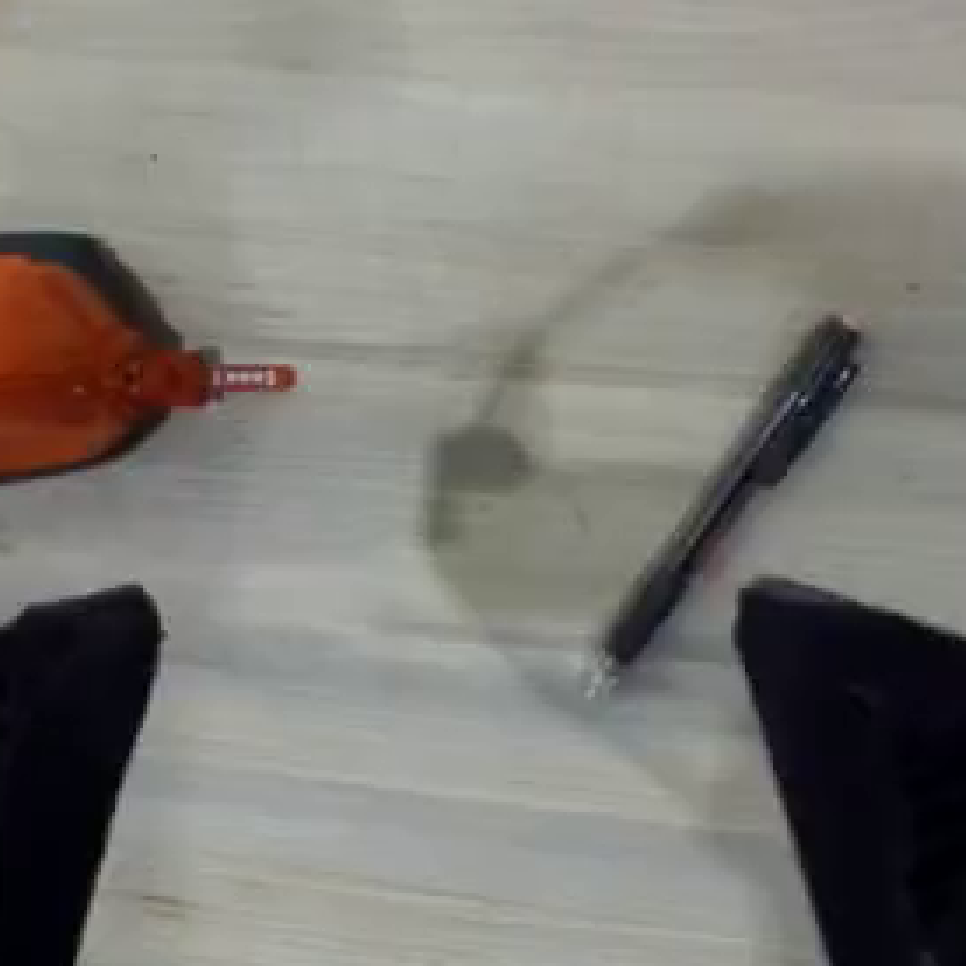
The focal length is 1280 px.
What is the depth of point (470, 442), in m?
0.42
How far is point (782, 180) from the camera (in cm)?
39.3
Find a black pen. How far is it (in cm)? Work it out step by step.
Location: (810, 390)
Edges: (585, 687), (854, 329)
Size in the image = √((854 - 585)² + (687 - 329)²) = 448 px
True size ≈ 14.2 cm
Depth = focal length · true size / size in the image = 1280 · 14.2 / 448 = 40.6 cm
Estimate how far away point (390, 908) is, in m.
0.45
